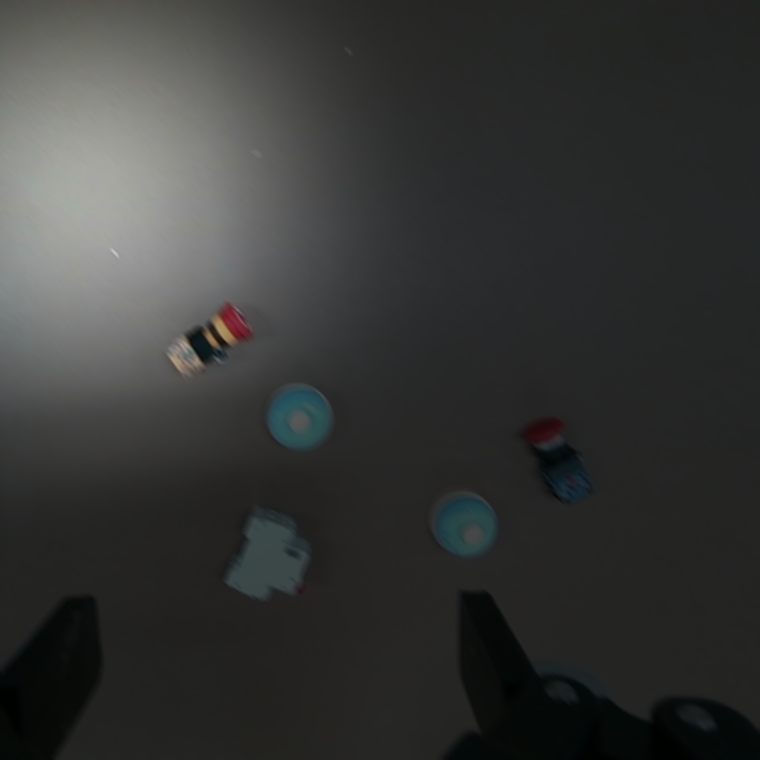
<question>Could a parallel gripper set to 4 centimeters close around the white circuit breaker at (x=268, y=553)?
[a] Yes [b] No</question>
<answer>b</answer>
